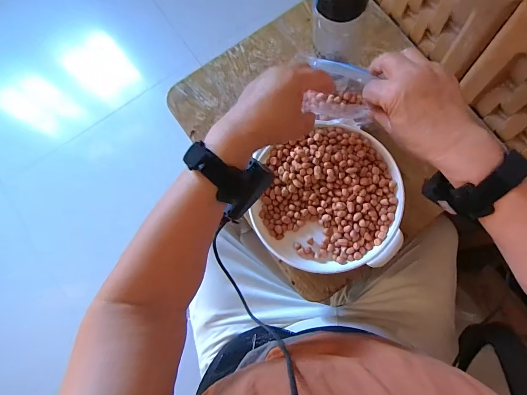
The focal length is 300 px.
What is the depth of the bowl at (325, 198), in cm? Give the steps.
Edge pixels: (247, 212), (403, 211)
Real size ~ 23.5 cm
Size in pixels = sqrt((403 - 247)**2 + (212 - 211)**2) = 156 px
Distance = focal length * real size / size in pixels = 300 * 23.5 / 156 = 45.2 cm
